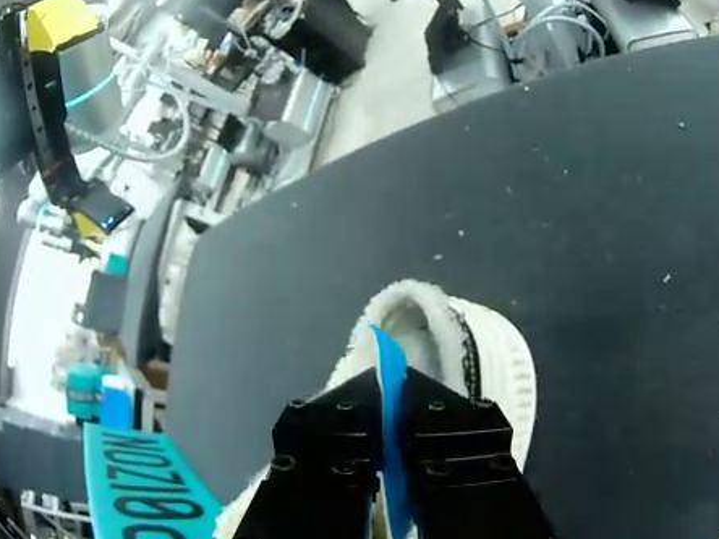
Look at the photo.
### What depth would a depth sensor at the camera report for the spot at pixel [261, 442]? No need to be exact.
27 cm

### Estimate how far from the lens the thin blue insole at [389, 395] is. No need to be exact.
11 cm

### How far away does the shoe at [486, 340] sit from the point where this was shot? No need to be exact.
12 cm

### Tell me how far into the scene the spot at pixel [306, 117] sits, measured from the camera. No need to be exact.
181 cm

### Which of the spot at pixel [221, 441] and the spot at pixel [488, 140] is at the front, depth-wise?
the spot at pixel [488, 140]

